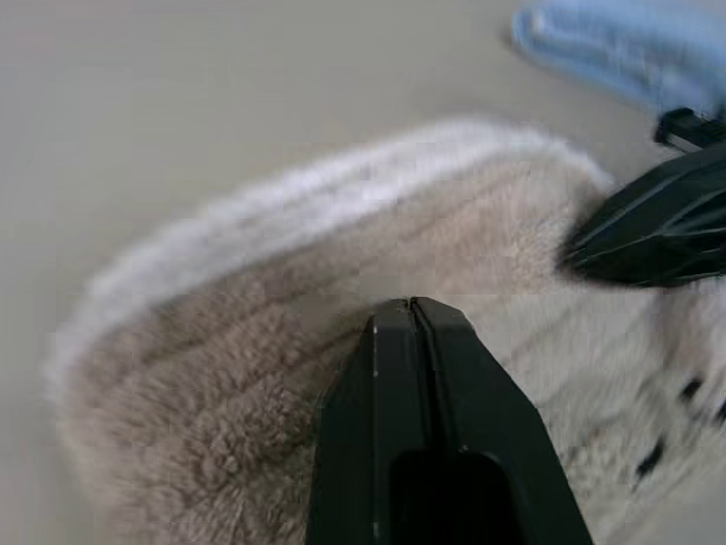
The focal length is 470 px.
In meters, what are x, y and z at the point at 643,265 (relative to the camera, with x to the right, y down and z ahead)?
(0.073, -0.002, 0.120)

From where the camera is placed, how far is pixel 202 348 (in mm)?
85

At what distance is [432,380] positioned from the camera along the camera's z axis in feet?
0.220

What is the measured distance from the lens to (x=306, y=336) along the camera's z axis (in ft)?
0.301

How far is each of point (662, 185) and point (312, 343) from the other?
0.329 ft

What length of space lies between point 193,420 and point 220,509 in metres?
0.015

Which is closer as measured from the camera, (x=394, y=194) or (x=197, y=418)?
(x=197, y=418)

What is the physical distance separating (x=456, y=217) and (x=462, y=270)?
0.014 m

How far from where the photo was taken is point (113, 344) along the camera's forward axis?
3.28 inches

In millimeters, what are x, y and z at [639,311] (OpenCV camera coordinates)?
(74, 11, 124)

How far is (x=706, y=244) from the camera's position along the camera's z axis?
11.5cm

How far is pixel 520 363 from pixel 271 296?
0.195 ft

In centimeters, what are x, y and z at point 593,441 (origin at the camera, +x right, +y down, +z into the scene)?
(5.1, 3.7, 10.1)

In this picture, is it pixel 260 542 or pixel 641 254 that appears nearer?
pixel 260 542

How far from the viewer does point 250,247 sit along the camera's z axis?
99 millimetres

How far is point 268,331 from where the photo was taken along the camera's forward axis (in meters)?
0.090

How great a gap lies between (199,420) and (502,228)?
0.086m

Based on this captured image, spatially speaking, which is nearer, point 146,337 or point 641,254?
point 146,337

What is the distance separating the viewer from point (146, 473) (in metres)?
0.072

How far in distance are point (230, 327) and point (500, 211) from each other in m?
0.075

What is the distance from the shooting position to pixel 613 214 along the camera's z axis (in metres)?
0.123
